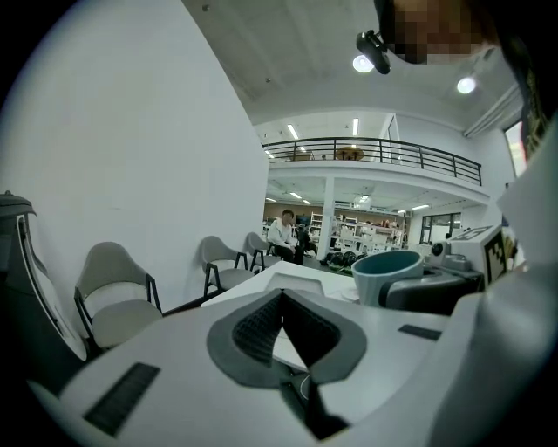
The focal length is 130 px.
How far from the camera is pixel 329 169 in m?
3.294

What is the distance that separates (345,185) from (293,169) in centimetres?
189.8

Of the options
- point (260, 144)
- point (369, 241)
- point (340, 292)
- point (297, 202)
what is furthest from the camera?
point (297, 202)

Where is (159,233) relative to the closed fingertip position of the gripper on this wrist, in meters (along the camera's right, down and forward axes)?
(-0.948, 0.016, 0.725)

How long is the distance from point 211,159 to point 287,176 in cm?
298.0

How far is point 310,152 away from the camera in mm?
4096

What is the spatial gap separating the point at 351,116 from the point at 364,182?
305.4 cm

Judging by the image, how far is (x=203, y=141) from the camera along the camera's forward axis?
104.0 cm

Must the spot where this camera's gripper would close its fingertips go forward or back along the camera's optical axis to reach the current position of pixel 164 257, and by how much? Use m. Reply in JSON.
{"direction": "forward", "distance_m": 0.767}

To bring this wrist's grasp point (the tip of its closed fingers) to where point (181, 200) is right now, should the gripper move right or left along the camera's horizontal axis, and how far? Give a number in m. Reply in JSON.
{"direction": "left", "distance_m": 0.843}

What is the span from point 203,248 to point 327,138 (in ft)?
13.958

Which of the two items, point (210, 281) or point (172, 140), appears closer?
point (172, 140)

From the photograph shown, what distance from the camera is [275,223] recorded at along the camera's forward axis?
7.399 ft

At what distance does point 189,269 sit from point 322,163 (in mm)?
3632

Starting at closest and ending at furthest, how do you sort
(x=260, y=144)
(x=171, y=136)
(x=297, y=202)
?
(x=171, y=136), (x=260, y=144), (x=297, y=202)

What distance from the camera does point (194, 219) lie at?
3.683 ft

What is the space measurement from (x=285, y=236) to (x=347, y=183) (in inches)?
119.92

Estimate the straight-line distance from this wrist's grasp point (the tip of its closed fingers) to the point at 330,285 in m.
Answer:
0.665

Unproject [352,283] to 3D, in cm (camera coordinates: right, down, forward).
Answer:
(43.6, 34.6, 68.0)

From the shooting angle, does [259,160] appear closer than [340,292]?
No

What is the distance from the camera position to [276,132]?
5869 millimetres

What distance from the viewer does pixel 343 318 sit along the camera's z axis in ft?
0.198

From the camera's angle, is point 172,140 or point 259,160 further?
point 259,160

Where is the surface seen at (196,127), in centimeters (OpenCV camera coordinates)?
(-75.4, -90.0, 92.9)

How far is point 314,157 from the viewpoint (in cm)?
403.6

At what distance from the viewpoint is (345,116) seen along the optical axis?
4.041 m

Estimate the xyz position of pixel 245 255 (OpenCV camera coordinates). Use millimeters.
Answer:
(-377, 348, 1448)
